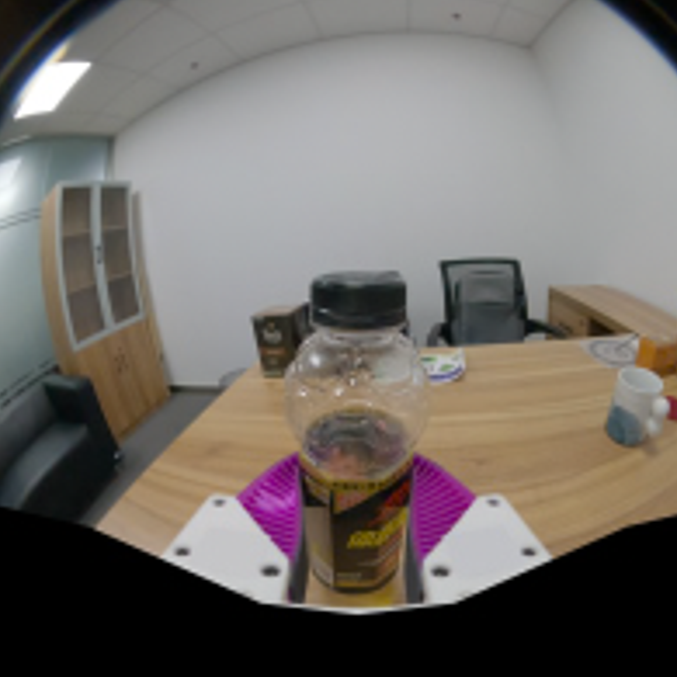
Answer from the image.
### What is the distance between the camera and the wooden cabinet at pixel (102, 293)? Use feet. Leave out the unit.
5.6

### Measure the straight-line distance from pixel (237, 185) to the black office chair at pixel (484, 300). Use feet. Leave out the unit.
5.5

### Straight-line distance, pixel (550, 463) to pixel (237, 335)? Use feet. Leave out the unit.
6.9

### Depth estimate for the wooden table at pixel (525, 421), please. Use feet. Leave out the unit.
1.3

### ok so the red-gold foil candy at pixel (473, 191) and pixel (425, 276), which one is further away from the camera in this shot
Not in the image.

